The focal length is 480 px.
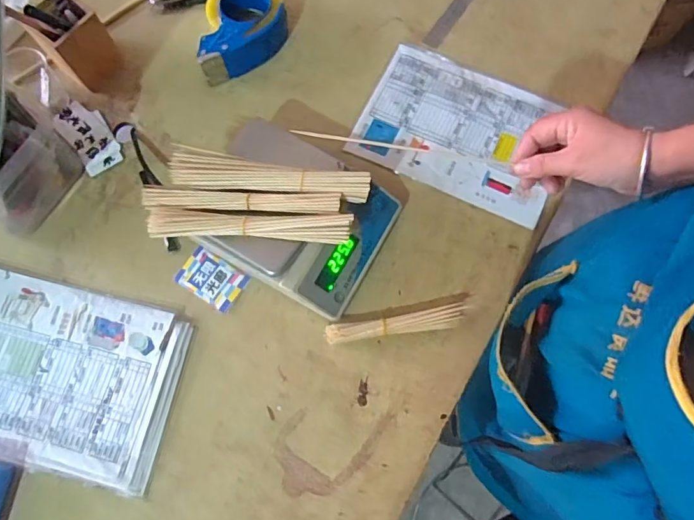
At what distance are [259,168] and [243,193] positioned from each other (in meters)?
0.04

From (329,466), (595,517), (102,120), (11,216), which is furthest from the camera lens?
(102,120)

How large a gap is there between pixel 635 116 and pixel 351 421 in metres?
1.65

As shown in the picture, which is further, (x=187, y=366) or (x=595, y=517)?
(x=187, y=366)

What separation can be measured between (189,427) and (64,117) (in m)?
0.51

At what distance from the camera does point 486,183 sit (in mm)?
700

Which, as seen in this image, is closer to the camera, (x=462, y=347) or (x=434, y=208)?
(x=462, y=347)

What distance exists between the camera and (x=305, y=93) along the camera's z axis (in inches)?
29.12

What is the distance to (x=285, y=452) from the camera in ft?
1.95

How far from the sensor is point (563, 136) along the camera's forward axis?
0.47m

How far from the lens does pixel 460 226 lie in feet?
2.25

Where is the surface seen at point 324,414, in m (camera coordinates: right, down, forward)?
(-0.029, 0.198, 0.610)

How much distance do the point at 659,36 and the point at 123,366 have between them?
1.76 m

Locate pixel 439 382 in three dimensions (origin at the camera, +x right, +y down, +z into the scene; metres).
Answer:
(0.119, 0.158, 0.621)

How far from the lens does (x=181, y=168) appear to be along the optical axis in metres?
0.59

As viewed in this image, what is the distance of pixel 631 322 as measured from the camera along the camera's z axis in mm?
380

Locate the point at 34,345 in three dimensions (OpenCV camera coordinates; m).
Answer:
(-0.420, 0.115, 0.630)

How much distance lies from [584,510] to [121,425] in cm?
52.6

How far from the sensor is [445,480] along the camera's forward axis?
4.089ft

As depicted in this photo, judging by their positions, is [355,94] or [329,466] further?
[355,94]

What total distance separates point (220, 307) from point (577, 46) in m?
0.71

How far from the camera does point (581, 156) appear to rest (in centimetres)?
45.1

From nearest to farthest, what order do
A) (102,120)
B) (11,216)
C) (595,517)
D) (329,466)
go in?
1. (595,517)
2. (329,466)
3. (11,216)
4. (102,120)
